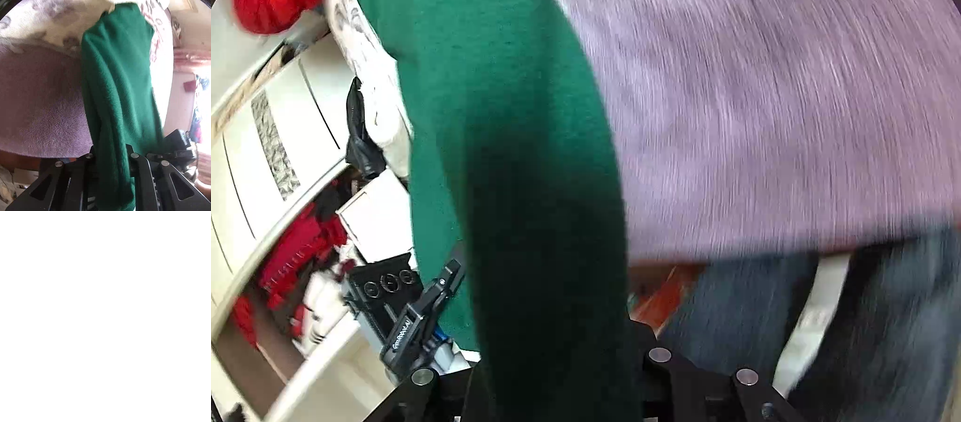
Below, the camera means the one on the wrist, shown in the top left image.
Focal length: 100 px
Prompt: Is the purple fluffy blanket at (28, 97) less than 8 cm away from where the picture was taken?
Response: No

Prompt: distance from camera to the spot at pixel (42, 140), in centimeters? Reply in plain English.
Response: Seen from the camera, the spot at pixel (42, 140) lies at a depth of 18.4 cm.

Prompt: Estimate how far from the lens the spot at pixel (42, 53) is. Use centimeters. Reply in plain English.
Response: From the viewpoint of this photo, the spot at pixel (42, 53) is 17.9 cm away.

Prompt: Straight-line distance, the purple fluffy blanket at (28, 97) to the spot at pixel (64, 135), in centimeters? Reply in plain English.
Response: In the real scene, the purple fluffy blanket at (28, 97) and the spot at pixel (64, 135) are separated by 12.6 cm, point to point.

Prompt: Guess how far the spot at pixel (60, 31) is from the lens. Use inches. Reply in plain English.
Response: Relative to the camera, the spot at pixel (60, 31) sits at a depth of 7.4 in.

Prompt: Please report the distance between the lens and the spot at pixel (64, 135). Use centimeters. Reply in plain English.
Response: The distance between the lens and the spot at pixel (64, 135) is 21.9 cm.

